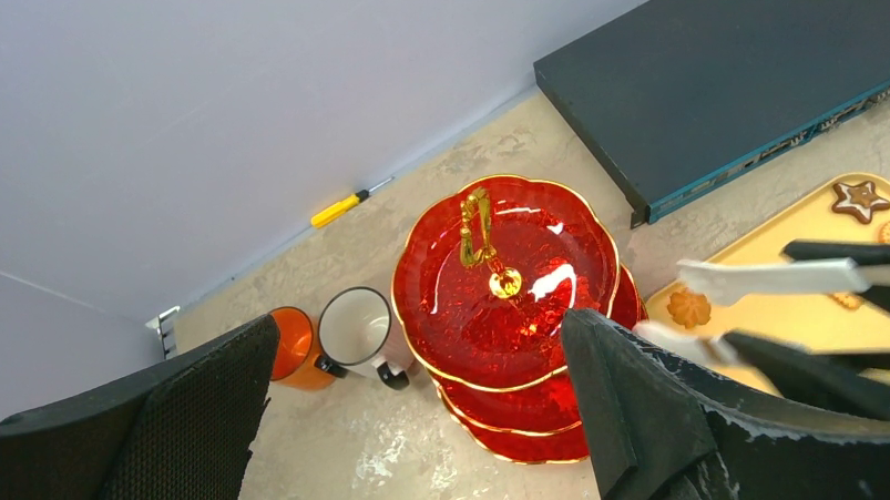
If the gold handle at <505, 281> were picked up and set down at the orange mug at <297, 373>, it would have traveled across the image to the left.
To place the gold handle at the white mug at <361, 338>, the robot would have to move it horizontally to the left in the image.
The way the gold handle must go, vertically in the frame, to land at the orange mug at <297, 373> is down.
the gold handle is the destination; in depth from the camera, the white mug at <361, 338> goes closer
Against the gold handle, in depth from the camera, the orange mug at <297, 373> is farther.
